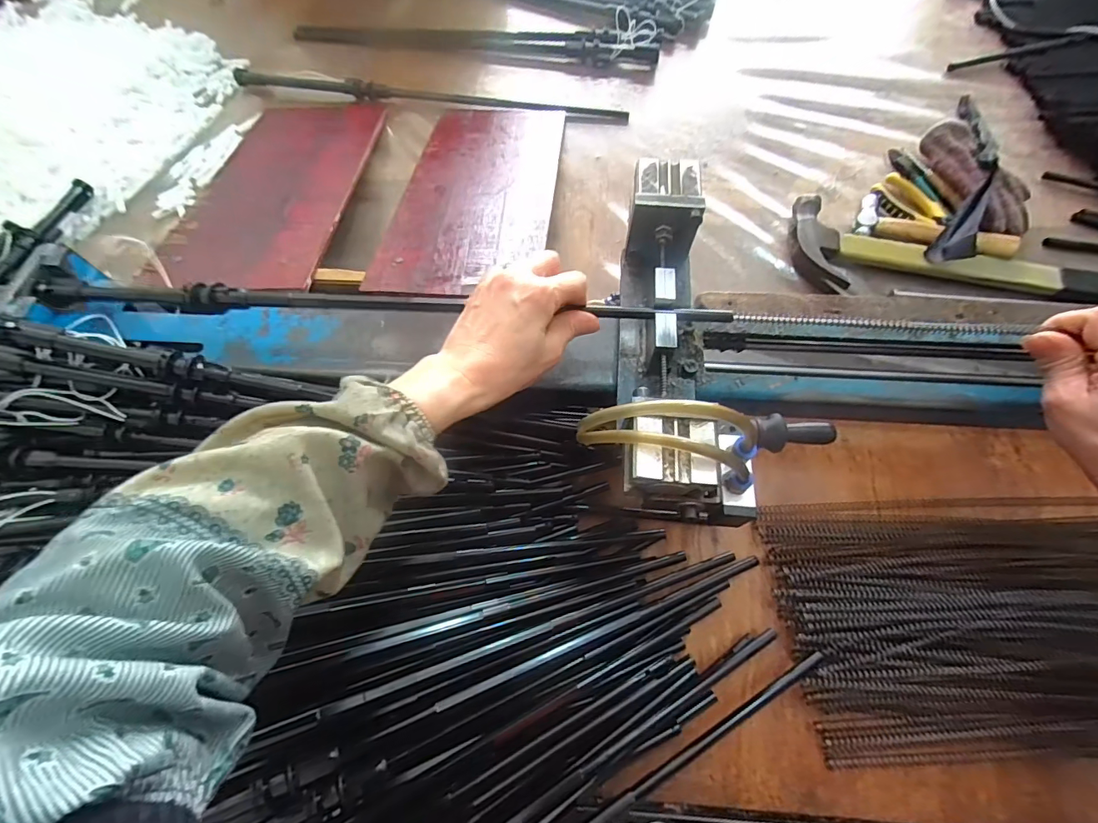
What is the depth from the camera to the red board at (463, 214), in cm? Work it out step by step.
Edge pixels: (361, 289), (563, 116)
Actual span across the line of sight ≈ 30.2 cm
Apparent span = √((563 − 361)² + (289 − 116)²) = 266 px
Focal length ≈ 470 px
Depth = focal length × actual span ÷ apparent span = 470 × 30.2 ÷ 266 = 53.4 cm
